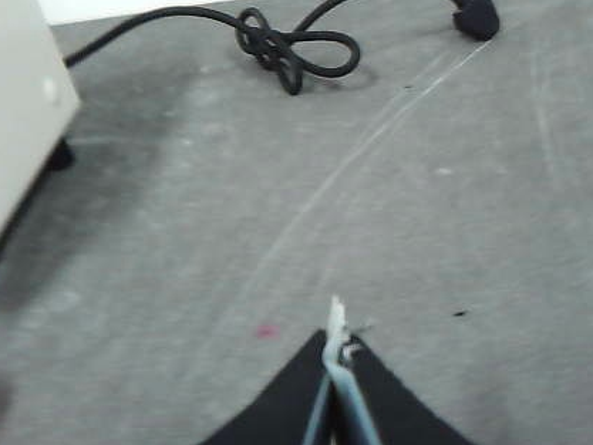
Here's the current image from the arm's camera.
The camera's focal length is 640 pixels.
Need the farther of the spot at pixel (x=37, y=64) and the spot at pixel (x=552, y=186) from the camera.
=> The spot at pixel (x=37, y=64).
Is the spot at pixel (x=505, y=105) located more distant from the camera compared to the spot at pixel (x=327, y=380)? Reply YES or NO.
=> YES.
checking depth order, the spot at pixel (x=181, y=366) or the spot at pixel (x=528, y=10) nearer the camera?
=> The spot at pixel (x=181, y=366).
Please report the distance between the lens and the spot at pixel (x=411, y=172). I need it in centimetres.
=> 38.4 centimeters.
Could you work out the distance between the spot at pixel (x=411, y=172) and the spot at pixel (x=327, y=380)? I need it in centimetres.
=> 28.9 centimeters.
